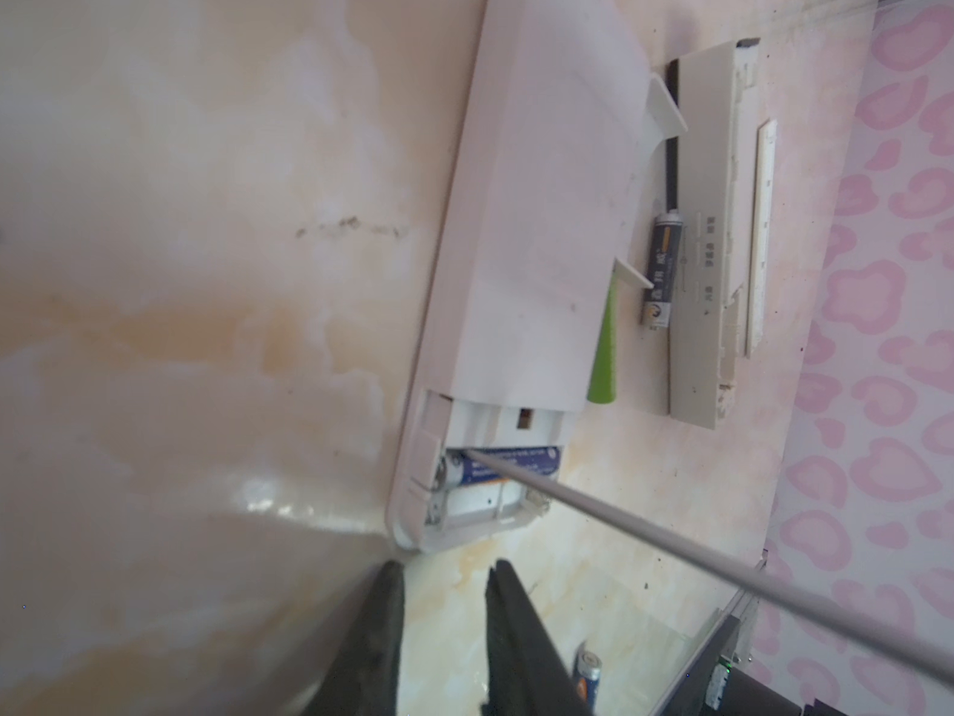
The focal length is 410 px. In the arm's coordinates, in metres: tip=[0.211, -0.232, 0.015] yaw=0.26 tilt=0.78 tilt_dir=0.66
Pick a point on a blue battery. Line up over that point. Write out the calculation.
Blue battery: at (481, 473)
Where the gripper would land: (413, 565)
Offset right in the image ≈ 0.011 m
Offset up in the image ≈ 0.024 m
Image right, in the arm's axes = (cos(yaw), sin(yaw)) = (cos(0.26), sin(0.26)) = (0.966, 0.257)
Image up, in the arm's axes = (-sin(yaw), cos(yaw)) = (-0.257, 0.966)
Move = offset right × image right + offset up × image up = 0.011 × (0.966, 0.257) + 0.024 × (-0.257, 0.966) = (0.004, 0.026) m
Target = tip + move = (0.211, -0.232) + (0.004, 0.026) = (0.215, -0.206) m
Length of the move = √(0.004² + 0.026²) = 0.026 m
Already lined up (within 0.02 m)? 0.026 ≥ 0.02, so no
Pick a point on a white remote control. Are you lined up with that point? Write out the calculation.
White remote control: at (538, 208)
Where the gripper would land: (413, 565)
Offset right in the image ≈ 0.022 m
Offset up in the image ≈ 0.080 m
Image right, in the arm's axes = (cos(yaw), sin(yaw)) = (cos(0.26), sin(0.26)) = (0.966, 0.257)
Image up, in the arm's axes = (-sin(yaw), cos(yaw)) = (-0.257, 0.966)
Move = offset right × image right + offset up × image up = 0.022 × (0.966, 0.257) + 0.080 × (-0.257, 0.966) = (0.001, 0.083) m
Target = tip + move = (0.211, -0.232) + (0.001, 0.083) = (0.212, -0.149) m
Length of the move = √(0.001² + 0.083²) = 0.083 m
Lined up (within 0.02 m)? 0.083 ≥ 0.02, so no
